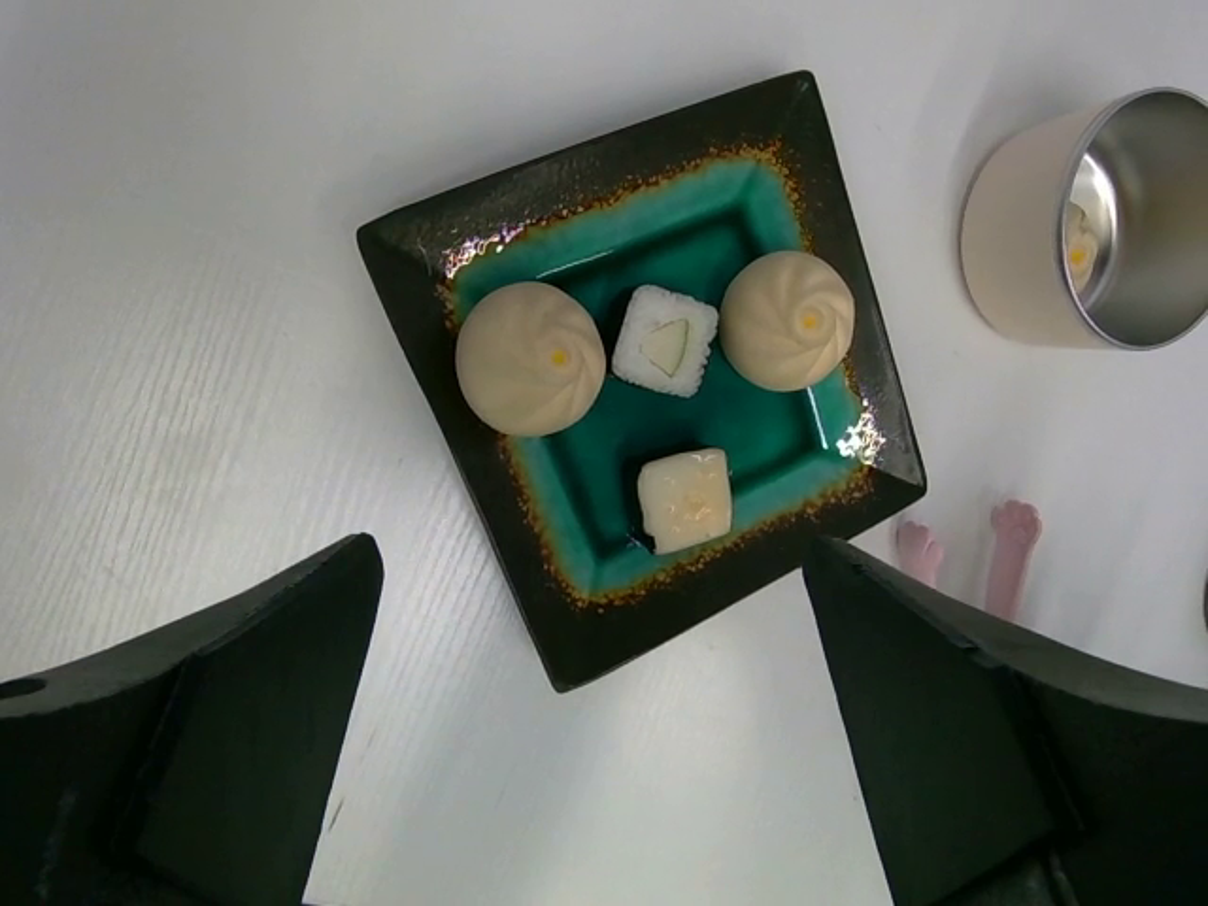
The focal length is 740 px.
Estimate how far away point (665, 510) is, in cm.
30.9
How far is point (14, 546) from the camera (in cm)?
26.3
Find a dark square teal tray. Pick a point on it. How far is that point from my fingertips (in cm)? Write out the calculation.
Where the fingertips would meet: at (597, 555), depth ≈ 14.9 cm
Dark square teal tray: at (727, 180), depth ≈ 31.4 cm
Forward = object depth − fingertip depth = 31.4 − 14.9 = 16.5 cm
Right of the fingertips ≈ 5.4 cm
Down from the fingertips ≈ -13.9 cm
Total distance = √(forward² + right² + down²) = √(16.5² + 5.4² + (-13.9)²) = 22.2 cm
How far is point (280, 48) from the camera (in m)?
0.27
